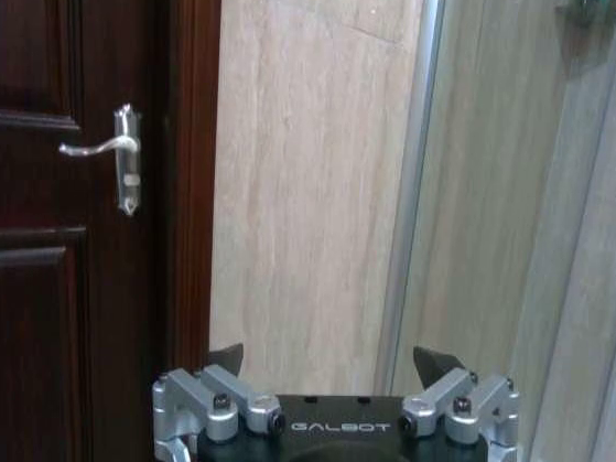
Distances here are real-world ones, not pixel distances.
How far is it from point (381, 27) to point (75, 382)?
790 millimetres

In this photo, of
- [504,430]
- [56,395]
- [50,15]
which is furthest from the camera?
[56,395]

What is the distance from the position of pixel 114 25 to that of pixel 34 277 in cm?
33.1

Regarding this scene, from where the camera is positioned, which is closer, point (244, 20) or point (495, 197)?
point (244, 20)

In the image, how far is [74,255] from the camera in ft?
1.999

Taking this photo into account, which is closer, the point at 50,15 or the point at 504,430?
the point at 504,430

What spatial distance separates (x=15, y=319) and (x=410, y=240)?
78.0cm

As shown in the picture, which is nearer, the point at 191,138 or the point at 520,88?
the point at 191,138

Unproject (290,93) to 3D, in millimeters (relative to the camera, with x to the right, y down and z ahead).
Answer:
(-31, -193, 672)

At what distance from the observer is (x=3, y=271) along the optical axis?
0.564 m

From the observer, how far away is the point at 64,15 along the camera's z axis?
547 mm

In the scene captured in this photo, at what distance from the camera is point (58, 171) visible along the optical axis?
578mm

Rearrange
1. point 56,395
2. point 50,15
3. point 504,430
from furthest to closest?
point 56,395, point 50,15, point 504,430

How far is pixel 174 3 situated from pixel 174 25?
0.079 ft

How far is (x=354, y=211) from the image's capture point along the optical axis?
80.1 cm

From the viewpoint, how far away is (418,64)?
2.737 feet

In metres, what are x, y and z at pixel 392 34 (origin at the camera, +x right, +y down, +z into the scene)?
(0.187, -0.321, 0.783)

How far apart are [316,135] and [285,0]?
0.189 metres

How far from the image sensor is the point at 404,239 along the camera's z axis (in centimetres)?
86.6

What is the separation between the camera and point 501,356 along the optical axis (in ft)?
2.313

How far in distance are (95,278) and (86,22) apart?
31.4cm

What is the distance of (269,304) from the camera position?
72.4cm

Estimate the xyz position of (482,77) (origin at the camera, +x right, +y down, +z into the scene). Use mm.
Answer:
(361, -238, 737)
